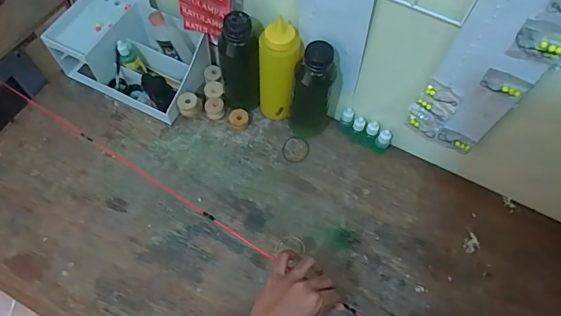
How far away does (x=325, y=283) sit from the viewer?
515 mm

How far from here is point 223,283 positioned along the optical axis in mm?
606

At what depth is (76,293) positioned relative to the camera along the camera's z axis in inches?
23.37

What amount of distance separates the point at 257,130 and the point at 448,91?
32.0cm

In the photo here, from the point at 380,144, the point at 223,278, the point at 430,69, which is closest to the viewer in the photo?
the point at 430,69

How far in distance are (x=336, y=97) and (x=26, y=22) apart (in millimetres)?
540

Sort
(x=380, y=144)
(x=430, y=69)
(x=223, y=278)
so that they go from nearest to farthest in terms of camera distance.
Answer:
(x=430, y=69) → (x=223, y=278) → (x=380, y=144)

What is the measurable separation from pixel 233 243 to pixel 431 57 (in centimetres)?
38.5

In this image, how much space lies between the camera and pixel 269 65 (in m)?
0.631

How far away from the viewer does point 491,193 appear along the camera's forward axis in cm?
69.1

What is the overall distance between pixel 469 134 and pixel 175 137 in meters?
0.461

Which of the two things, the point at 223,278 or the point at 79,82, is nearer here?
the point at 223,278

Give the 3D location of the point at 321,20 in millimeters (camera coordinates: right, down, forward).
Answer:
(54, -183, 558)

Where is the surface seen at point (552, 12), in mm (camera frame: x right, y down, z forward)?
(251, -134, 388)

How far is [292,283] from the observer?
506 millimetres

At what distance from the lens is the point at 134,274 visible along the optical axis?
615 millimetres

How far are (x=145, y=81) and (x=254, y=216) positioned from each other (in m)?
0.293

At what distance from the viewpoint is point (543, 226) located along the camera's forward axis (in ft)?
2.150

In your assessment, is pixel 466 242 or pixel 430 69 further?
pixel 466 242

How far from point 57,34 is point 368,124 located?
544 mm

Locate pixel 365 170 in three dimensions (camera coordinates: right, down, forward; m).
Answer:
(0.140, 0.020, 0.697)

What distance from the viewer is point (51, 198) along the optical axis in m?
0.650
